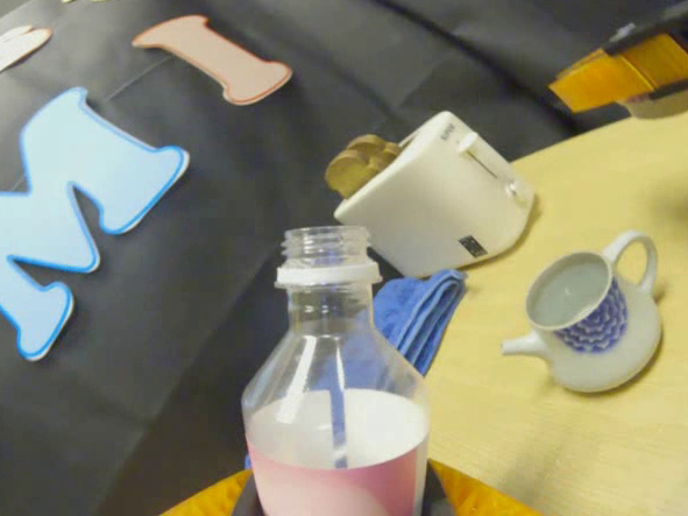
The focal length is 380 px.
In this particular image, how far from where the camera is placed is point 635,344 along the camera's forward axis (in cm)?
15.9

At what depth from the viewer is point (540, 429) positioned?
8.04 inches

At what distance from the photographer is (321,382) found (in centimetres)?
9.8

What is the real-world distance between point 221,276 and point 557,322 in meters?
0.39

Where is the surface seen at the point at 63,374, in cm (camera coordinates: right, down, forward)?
(-37.1, 15.8, 36.4)

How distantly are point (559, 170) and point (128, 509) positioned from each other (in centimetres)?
84.0

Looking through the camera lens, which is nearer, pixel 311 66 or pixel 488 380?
pixel 488 380

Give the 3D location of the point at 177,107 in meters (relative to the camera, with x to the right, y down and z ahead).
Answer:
(-0.246, -0.271, 0.487)

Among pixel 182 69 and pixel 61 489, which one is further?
pixel 182 69

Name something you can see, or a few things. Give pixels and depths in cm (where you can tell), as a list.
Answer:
- towel [418, 315]: 39.9 cm
- toaster [440, 191]: 36.7 cm
- white lid [659, 105]
- white teapot [589, 319]: 16.1 cm
- clear water bottle [337, 430]

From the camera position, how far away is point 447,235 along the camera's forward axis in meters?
0.41

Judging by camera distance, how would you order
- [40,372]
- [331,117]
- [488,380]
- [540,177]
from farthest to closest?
[331,117] → [540,177] → [40,372] → [488,380]

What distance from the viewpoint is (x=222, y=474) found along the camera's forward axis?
1.361ft

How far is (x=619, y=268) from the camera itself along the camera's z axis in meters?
0.25

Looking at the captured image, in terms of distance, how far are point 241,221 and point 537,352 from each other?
1.320 feet

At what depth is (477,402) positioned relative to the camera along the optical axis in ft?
0.90

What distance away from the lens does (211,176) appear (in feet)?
1.59

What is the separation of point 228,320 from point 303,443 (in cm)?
39.1
